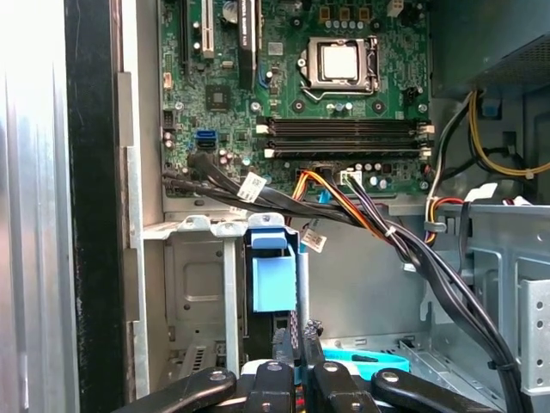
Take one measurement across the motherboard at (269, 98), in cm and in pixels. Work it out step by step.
True size ≈ 24.4 cm
Edges: (161, 98), (428, 98)
Apparent size = 428 - 161 = 267 px
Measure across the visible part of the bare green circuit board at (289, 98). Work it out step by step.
True size ≈ 24.3 cm
Edges: (162, 98), (428, 98)
Apparent size = 428 - 162 = 266 px
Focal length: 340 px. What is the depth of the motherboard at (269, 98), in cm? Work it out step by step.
Depth = focal length · true size / apparent size = 340 · 24.4 / 267 = 31.1 cm
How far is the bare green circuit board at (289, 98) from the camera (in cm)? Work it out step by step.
Depth = focal length · true size / apparent size = 340 · 24.3 / 266 = 31.1 cm
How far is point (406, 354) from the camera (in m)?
0.31
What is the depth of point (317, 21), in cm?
30.5
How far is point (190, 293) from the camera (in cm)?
31.2
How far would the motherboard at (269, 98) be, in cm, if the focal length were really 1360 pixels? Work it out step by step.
Depth = focal length · true size / apparent size = 1360 · 24.4 / 267 = 124.3 cm
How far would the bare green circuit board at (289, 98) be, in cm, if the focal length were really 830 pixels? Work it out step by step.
Depth = focal length · true size / apparent size = 830 · 24.3 / 266 = 75.8 cm
